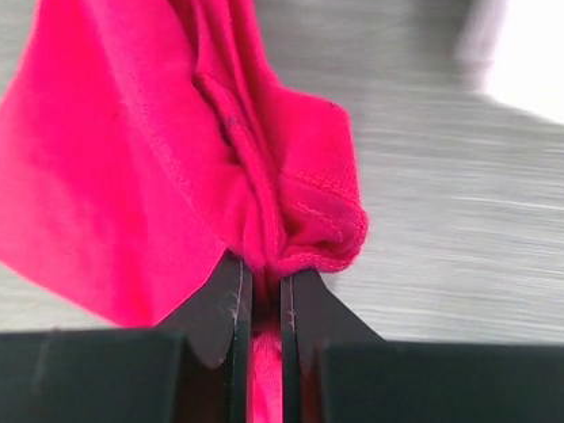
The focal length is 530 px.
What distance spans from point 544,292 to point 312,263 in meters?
0.241

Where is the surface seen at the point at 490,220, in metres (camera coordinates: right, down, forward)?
(0.118, 0.005, 0.301)

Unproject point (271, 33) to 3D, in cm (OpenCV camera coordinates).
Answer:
(-0.6, -9.6, 28.1)

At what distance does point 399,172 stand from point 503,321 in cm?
11.0

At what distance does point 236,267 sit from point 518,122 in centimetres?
22.6

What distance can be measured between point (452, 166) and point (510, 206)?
0.135 ft

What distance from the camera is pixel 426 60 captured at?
0.921ft

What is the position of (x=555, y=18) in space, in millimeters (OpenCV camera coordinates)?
(142, -101, 271)

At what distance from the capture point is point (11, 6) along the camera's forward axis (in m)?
0.284

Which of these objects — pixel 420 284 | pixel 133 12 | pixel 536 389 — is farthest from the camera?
pixel 420 284

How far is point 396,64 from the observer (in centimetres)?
28.2

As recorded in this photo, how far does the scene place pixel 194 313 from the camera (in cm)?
9.2

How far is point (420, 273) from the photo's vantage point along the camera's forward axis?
12.23 inches

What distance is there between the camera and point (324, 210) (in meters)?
0.129

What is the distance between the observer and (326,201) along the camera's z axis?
0.129m

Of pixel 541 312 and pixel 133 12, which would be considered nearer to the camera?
pixel 133 12

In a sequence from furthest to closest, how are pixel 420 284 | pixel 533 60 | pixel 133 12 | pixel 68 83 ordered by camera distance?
pixel 420 284, pixel 533 60, pixel 68 83, pixel 133 12

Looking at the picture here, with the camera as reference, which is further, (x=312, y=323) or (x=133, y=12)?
(x=133, y=12)

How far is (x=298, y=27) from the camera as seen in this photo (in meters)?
0.280

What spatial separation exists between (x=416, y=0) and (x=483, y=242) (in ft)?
0.455

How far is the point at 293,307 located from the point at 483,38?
9.28 inches

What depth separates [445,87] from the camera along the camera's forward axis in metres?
0.284

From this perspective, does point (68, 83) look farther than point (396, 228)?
No
